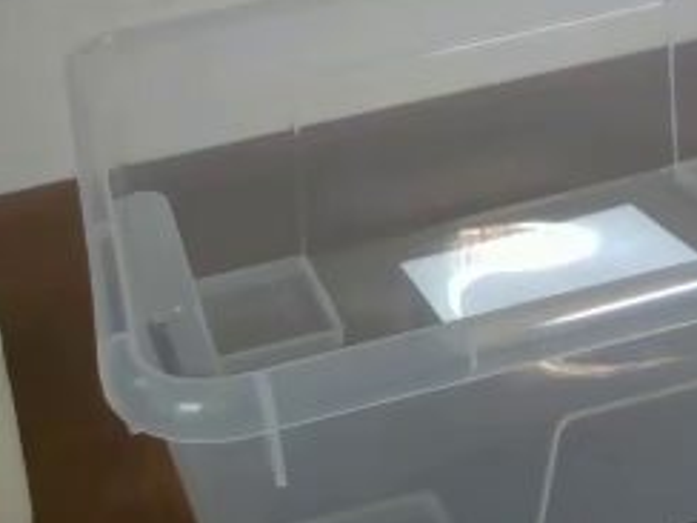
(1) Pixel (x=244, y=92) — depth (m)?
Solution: 0.417
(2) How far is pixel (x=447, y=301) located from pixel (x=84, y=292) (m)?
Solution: 0.191
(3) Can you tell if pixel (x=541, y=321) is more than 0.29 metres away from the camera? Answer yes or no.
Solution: No.
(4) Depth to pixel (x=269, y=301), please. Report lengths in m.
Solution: 0.449
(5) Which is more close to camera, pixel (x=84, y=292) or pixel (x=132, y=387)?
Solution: pixel (x=132, y=387)
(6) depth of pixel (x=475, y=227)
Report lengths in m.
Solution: 0.490
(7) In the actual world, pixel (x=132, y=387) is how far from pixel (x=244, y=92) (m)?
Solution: 0.255
